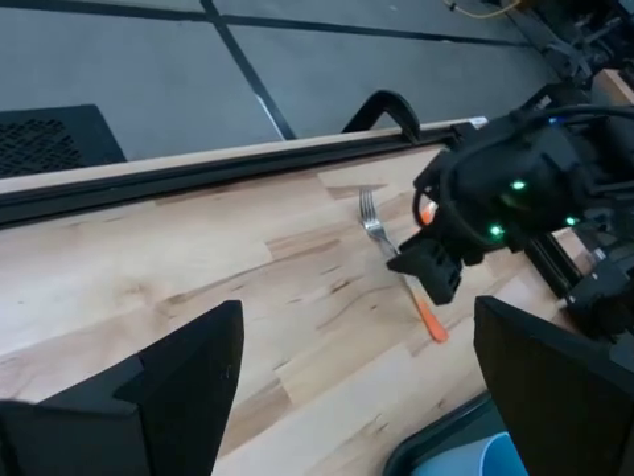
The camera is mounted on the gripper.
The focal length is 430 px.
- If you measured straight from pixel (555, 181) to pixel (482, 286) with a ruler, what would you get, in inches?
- 11.4 in
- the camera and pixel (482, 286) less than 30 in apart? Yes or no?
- yes
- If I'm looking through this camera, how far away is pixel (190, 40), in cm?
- 213.4 cm
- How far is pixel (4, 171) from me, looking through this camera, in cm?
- 64.1 cm
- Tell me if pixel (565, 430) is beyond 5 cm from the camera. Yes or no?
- yes
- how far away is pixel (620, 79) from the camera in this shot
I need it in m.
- 1.767 m
